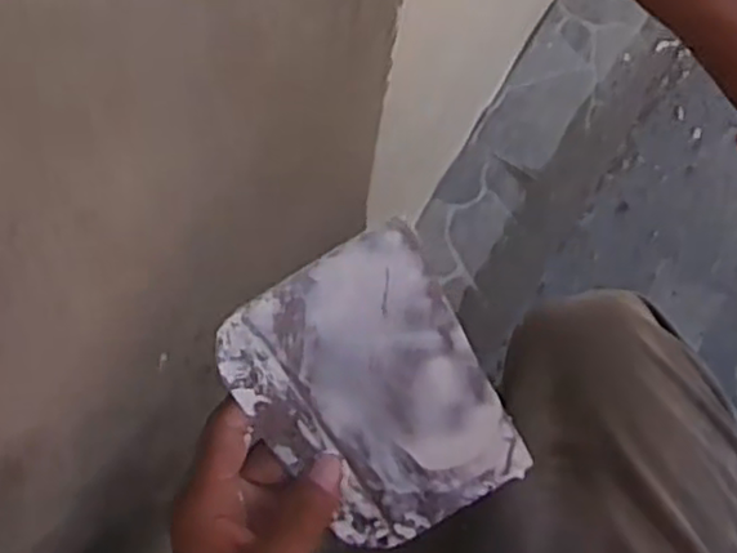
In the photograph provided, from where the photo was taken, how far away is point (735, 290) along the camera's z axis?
0.851 m

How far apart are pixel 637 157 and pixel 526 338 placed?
0.377 m

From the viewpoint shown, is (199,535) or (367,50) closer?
(199,535)

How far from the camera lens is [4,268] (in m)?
0.250

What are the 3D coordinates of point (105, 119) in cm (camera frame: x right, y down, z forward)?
(-7.9, -4.7, 25.7)

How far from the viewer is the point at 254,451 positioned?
0.364 meters

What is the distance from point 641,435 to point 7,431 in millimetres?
380

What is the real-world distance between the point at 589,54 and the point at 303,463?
680 millimetres

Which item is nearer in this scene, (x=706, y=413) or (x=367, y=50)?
(x=367, y=50)

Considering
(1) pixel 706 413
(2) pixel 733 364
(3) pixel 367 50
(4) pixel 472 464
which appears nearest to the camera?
(4) pixel 472 464

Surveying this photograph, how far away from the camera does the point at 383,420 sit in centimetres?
36.4

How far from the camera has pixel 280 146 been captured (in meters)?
0.407

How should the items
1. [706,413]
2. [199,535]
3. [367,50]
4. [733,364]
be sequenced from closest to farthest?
1. [199,535]
2. [367,50]
3. [706,413]
4. [733,364]

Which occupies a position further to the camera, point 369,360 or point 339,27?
point 339,27

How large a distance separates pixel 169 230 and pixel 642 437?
1.102ft

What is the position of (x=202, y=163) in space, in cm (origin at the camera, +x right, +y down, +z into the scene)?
(-6.5, -4.4, 33.9)

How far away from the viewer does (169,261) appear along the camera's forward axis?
1.169 feet

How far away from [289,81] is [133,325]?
12.6 centimetres

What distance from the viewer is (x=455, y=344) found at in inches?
14.08

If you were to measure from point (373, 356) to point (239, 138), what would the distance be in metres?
0.106

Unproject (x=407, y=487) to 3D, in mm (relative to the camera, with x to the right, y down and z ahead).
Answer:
(18, 96, 380)

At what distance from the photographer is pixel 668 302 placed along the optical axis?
837 mm

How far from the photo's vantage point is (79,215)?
0.892ft
